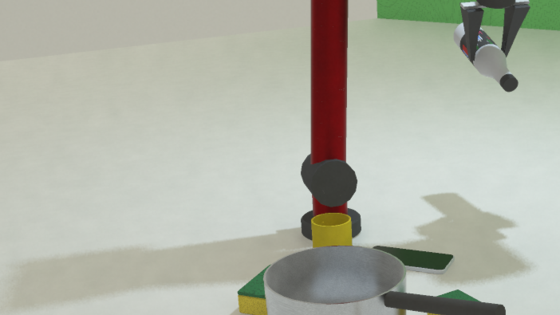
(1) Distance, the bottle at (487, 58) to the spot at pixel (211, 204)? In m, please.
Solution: 0.71 m.
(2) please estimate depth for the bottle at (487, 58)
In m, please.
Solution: 1.44 m.
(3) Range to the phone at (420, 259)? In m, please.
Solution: 1.32 m.
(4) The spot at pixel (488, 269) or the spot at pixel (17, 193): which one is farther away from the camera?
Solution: The spot at pixel (17, 193).
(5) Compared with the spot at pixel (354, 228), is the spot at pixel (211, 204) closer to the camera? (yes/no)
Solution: No.
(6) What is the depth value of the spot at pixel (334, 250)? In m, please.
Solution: 1.13 m.
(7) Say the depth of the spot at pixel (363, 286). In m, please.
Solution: 1.14 m.
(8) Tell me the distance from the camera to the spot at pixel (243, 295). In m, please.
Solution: 1.18 m.
